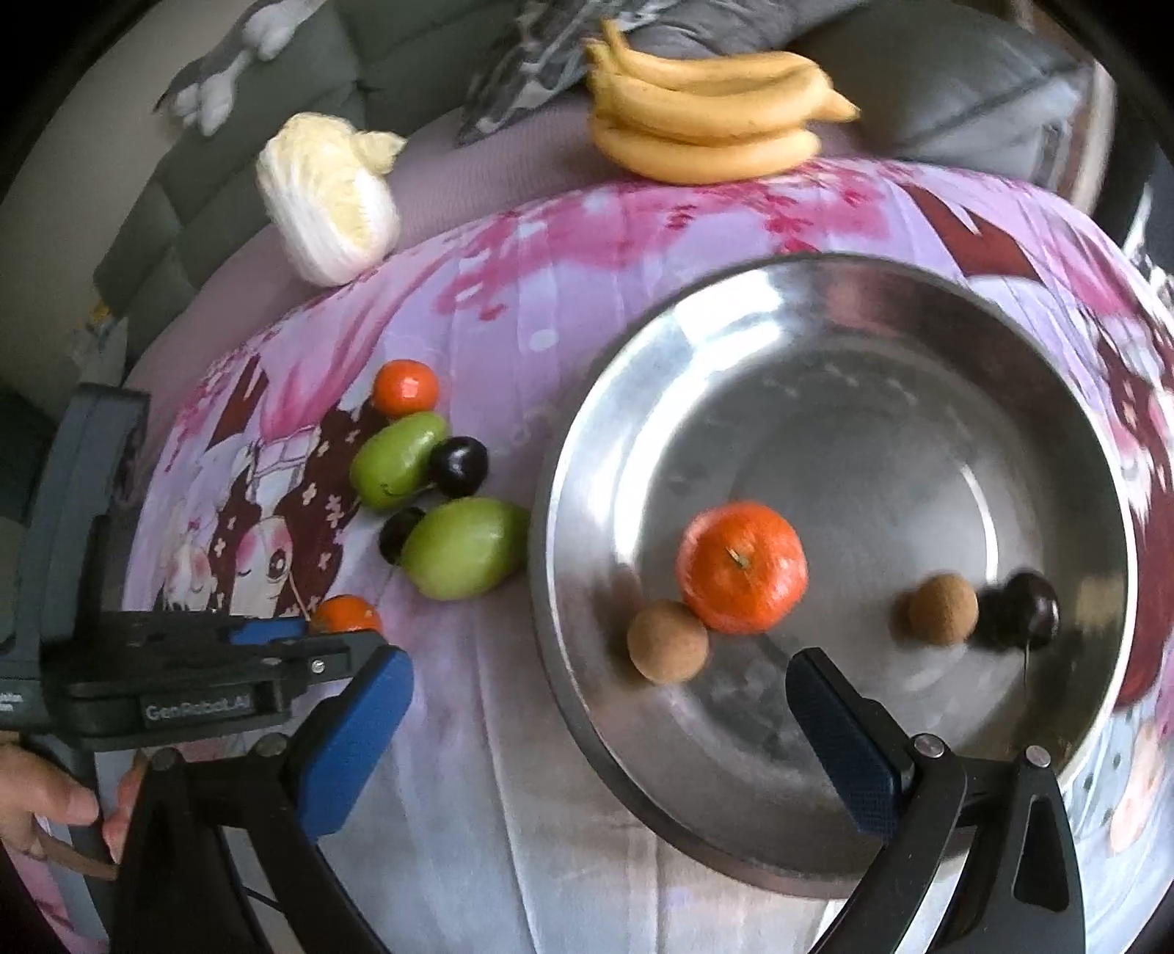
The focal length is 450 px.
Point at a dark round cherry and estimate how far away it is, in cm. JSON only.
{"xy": [458, 461], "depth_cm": 18.7}
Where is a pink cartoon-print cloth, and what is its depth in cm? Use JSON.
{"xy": [483, 823], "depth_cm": 14.2}
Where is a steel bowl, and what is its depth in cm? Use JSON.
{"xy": [866, 398], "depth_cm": 16.0}
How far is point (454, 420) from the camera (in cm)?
21.6
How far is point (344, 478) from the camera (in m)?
0.231
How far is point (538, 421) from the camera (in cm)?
20.0
